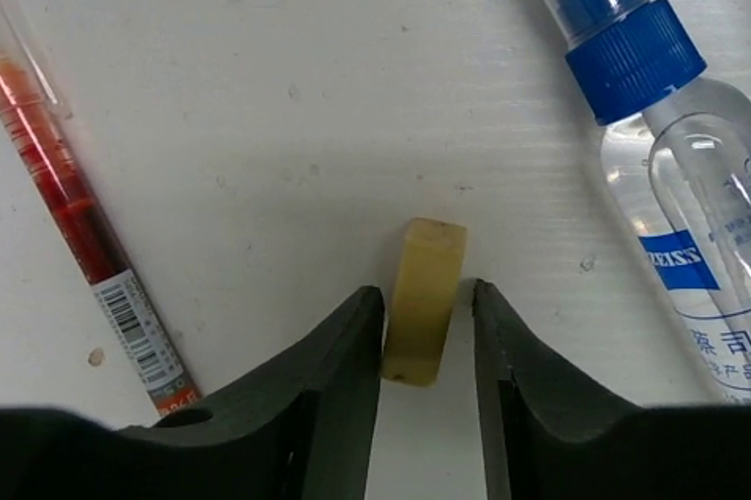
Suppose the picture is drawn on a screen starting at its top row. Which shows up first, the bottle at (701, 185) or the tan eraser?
the bottle
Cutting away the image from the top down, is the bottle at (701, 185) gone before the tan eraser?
yes
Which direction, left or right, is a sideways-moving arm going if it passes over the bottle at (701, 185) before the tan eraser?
left
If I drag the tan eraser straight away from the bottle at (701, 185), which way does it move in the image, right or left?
left
